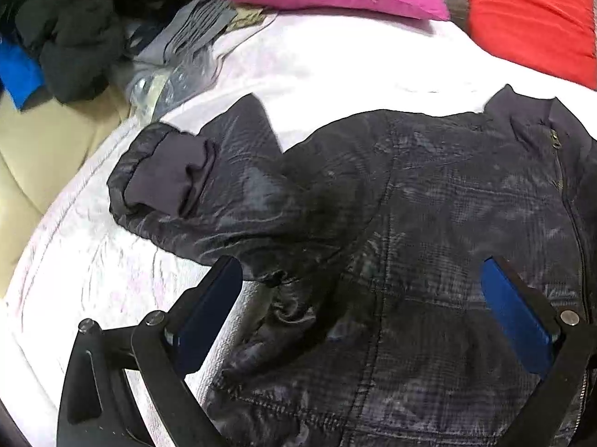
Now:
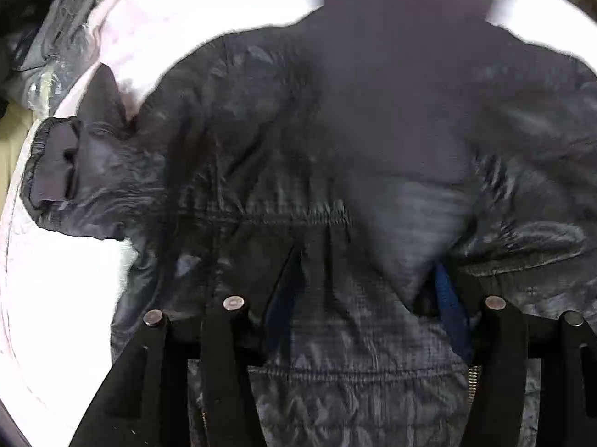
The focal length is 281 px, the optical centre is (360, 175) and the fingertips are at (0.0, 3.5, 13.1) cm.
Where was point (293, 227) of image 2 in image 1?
[456, 309]
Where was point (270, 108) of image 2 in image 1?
[437, 197]
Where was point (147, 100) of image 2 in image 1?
[298, 150]
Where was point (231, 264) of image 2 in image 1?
[395, 336]
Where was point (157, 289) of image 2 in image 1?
[304, 346]
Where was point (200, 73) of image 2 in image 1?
[364, 142]
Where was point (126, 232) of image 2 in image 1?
[286, 282]
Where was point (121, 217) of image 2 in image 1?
[283, 265]
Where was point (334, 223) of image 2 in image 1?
[488, 312]
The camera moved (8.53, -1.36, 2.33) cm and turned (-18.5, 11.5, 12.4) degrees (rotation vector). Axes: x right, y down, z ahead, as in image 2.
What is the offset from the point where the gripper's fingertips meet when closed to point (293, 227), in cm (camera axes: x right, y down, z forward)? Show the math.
Same point in image 1: (456, 309)
Lens distortion: too large to triangulate
Depth by eye ≈ 17.0 cm
Right of the camera ≈ -4.2 cm
Down from the camera ≈ 3.3 cm
From the fingertips = (right, down, depth) - fingertips = (-4.2, 3.3, 17.0) - (0.0, 3.5, 13.1) = (-4.2, -0.2, 3.9) cm
Between the fingers? no
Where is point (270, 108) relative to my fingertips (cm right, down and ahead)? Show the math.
Same point in image 1: (437, 197)
Lens distortion: too large to triangulate
Depth by eye ≈ 20.6 cm
Right of the camera ≈ -7.0 cm
Down from the camera ≈ -5.2 cm
From the fingertips = (right, down, depth) - fingertips = (-7.0, -5.2, 20.6) - (0.0, 3.5, 13.1) = (-7.0, -8.7, 7.5) cm
Between the fingers? no
